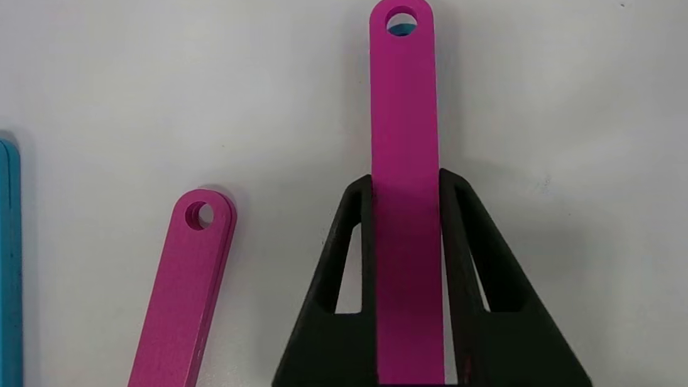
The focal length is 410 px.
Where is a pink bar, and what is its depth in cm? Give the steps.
Pixel: (401, 87)
Edges: (372, 190), (438, 188)
Span in pixels = √((438 - 372)² + (190 - 188)²) = 66 px
Actual span ≈ 1.9 cm
Distance from the camera = focal length × actual span / span in pixels = 410 × 1.9 / 66 = 11.8 cm
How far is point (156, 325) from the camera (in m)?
0.12
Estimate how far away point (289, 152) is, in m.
0.14
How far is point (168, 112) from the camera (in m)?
0.14
